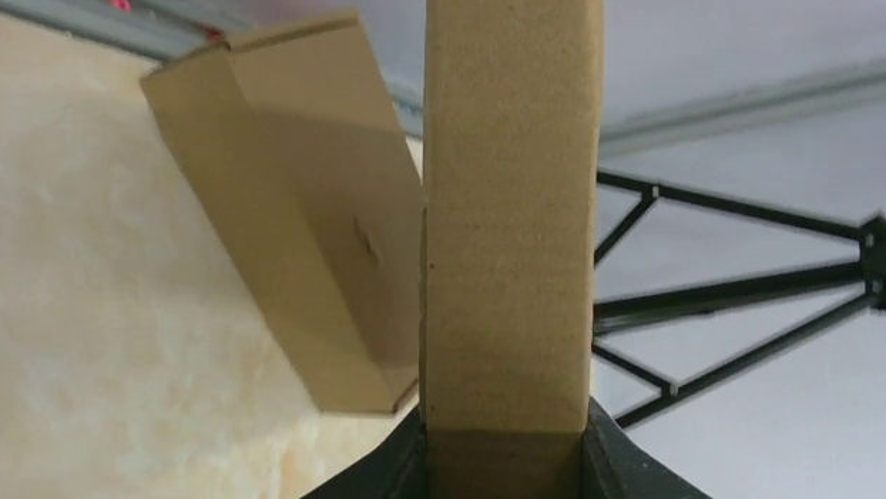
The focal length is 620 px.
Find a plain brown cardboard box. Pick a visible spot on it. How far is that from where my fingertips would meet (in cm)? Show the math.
Where the fingertips would meet: at (507, 408), depth: about 14.9 cm
Plain brown cardboard box: at (272, 103), depth: about 25.3 cm
Ahead = object depth - fingertip depth = 25.3 - 14.9 = 10.4 cm
Right of the fingertips: about -9.7 cm
Down from the fingertips: about -11.2 cm
Straight-line distance = sqrt(ahead^2 + right^2 + down^2) = sqrt(10.4^2 + (-9.7)^2 + (-11.2)^2) = 18.1 cm
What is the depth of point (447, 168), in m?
0.110
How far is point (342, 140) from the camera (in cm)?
28.8
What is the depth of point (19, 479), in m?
0.210
